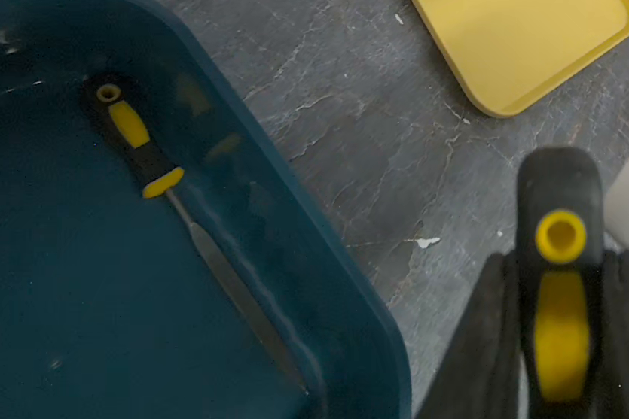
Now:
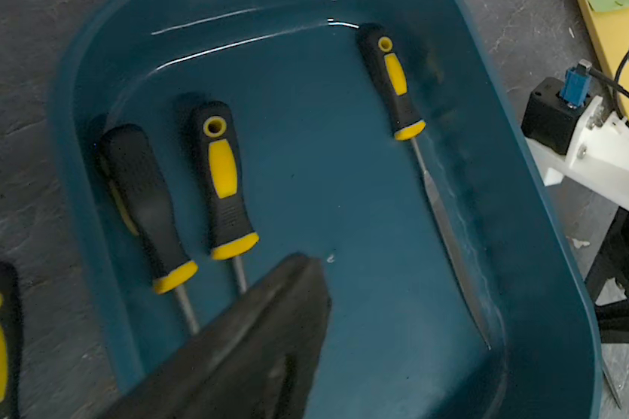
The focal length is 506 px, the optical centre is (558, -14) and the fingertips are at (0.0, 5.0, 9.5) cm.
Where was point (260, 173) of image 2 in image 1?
out of view
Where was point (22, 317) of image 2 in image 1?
out of view
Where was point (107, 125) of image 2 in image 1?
out of view
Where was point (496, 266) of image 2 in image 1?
[300, 303]
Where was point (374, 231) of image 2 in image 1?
[123, 312]
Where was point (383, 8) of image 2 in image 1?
[105, 50]
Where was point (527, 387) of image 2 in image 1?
out of view
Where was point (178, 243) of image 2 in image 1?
out of view
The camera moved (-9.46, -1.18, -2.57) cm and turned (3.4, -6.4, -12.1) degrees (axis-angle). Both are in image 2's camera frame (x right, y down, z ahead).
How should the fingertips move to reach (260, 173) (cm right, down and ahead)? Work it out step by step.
Same point in image 1: out of view, so can't triangulate
Estimated depth ≈ 23.5 cm
Right of the camera ≈ -13.9 cm
Down from the camera ≈ 8.1 cm
From the fingertips = (right, down, depth) − fingertips = (-13.9, 8.1, 23.5) − (0.0, 5.0, 9.5) = (-13.9, 3.1, 14.0) cm
Between the fingers? no
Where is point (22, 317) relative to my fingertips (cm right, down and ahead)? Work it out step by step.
Same point in image 1: out of view, so can't triangulate
Estimated depth ≈ 16.8 cm
Right of the camera ≈ -17.9 cm
Down from the camera ≈ 10.3 cm
From the fingertips = (right, down, depth) − fingertips = (-17.9, 10.3, 16.8) − (0.0, 5.0, 9.5) = (-17.9, 5.3, 7.3) cm
Between the fingers? no
